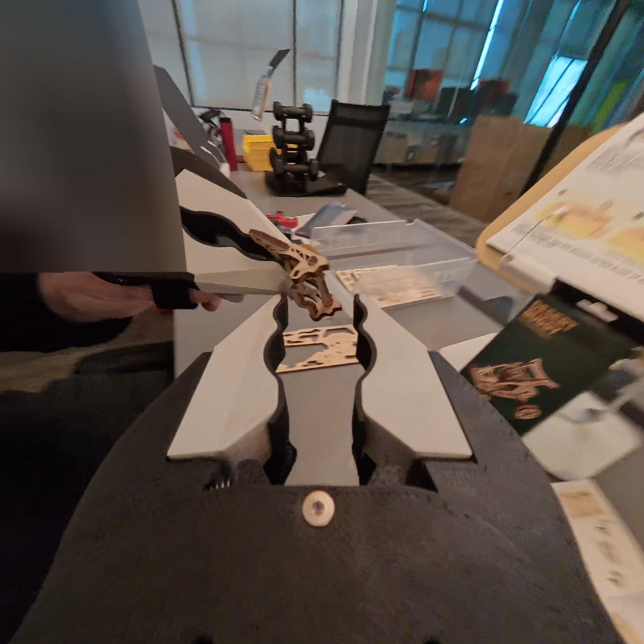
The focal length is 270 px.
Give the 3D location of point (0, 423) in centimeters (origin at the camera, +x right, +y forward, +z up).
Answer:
(-35.6, 29.9, -11.2)

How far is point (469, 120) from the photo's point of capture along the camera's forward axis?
474.7 cm

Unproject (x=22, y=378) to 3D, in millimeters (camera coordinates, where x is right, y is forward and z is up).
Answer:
(-1279, 1156, -242)

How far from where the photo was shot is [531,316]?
0.30 meters

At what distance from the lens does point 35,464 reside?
26.6cm

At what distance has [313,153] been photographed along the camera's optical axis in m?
4.54

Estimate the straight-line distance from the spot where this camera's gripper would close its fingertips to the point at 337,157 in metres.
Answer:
1.74

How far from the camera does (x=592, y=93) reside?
308.5cm

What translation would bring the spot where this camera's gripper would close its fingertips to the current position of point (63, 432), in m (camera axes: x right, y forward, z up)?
(-0.290, 0.150, -0.139)

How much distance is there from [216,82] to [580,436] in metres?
5.27

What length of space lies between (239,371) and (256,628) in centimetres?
5.6

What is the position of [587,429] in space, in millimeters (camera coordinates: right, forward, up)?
(355, 362, -144)

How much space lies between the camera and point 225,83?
12.660ft

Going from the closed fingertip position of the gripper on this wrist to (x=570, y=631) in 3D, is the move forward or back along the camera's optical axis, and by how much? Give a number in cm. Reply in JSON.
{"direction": "back", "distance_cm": 11.5}

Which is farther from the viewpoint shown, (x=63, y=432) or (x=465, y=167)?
(x=465, y=167)

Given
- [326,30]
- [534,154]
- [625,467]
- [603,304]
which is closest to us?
[603,304]

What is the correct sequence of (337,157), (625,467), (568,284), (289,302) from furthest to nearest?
(337,157) > (289,302) > (625,467) > (568,284)

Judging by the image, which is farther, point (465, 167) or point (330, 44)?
point (330, 44)

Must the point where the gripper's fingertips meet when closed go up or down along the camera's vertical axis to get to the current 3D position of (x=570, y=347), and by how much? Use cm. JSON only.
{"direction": "down", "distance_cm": 4.0}

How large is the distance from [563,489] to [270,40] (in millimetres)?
5477

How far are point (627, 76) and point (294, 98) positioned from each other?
13.196ft

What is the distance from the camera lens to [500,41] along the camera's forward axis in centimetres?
428.0

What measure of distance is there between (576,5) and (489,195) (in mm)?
3537

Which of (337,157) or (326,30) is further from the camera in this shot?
(326,30)

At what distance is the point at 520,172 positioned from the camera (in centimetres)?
290.9

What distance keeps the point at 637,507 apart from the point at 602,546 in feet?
0.29

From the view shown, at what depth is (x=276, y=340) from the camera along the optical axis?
0.10 meters
